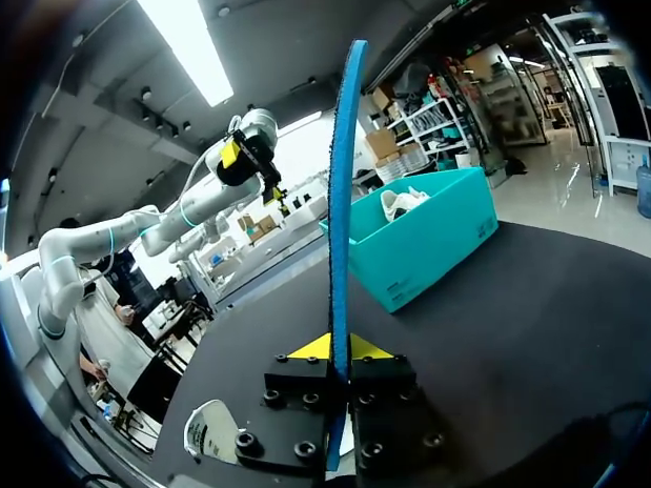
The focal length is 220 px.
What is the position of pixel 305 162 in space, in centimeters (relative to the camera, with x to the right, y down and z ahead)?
(-43.7, -171.5, 442.5)

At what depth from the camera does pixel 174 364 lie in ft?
6.76

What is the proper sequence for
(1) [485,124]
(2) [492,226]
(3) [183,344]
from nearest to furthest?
(2) [492,226]
(1) [485,124]
(3) [183,344]

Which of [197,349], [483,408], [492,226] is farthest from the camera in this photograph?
[197,349]

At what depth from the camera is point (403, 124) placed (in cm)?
372.0

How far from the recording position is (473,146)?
7.642ft

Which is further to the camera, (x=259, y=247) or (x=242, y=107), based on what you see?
(x=242, y=107)

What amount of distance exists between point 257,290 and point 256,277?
0.258 ft

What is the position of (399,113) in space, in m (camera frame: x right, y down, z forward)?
(1.358, -2.542, 3.542)

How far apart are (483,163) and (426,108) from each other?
1.23m

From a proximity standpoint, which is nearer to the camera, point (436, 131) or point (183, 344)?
point (436, 131)

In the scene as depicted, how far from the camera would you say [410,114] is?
3115 millimetres

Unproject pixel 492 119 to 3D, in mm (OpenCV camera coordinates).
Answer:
(2339, -1849, 2108)

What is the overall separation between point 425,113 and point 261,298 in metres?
3.52

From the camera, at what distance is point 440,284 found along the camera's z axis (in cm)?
33.7

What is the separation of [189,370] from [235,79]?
3.95 m

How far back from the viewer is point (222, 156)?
271 mm

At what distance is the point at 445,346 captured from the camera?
22.6cm

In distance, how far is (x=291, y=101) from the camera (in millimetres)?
4145

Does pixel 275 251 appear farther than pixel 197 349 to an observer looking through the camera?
Yes

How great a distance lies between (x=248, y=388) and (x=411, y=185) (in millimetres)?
658

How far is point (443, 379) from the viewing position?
7.36 inches

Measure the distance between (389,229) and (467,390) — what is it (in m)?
0.24
